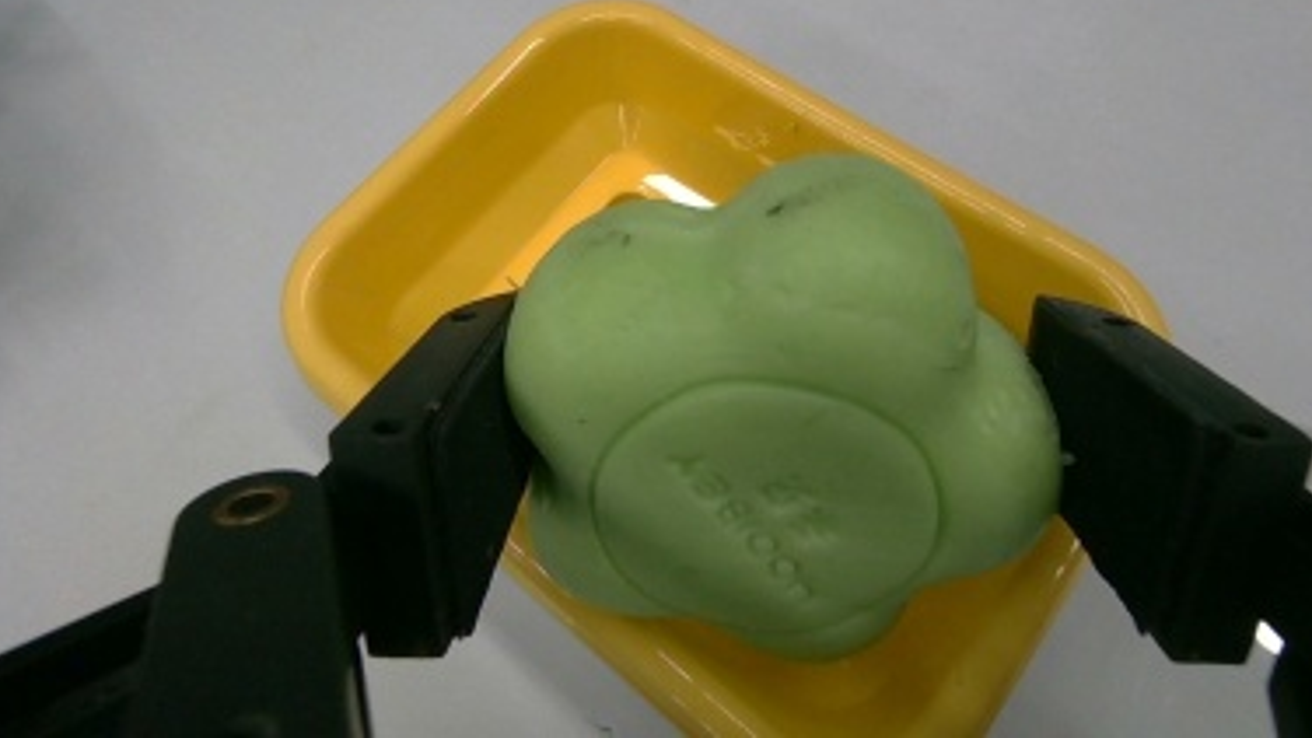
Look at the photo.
Distance to the camera of the lumpy green soap bar, compared with the yellow soap dish near x=617, y=106: closer.
The answer for where the yellow soap dish near x=617, y=106 is vertically in the image relative to the lumpy green soap bar is up.
